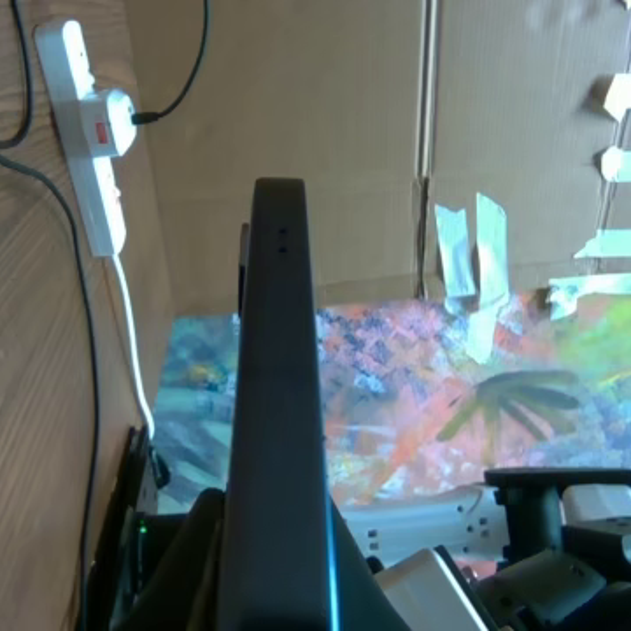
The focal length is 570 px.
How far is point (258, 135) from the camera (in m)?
0.895
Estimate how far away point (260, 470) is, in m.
0.076
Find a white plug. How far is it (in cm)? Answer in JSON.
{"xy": [92, 111], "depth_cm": 46.5}
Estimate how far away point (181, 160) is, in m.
0.910
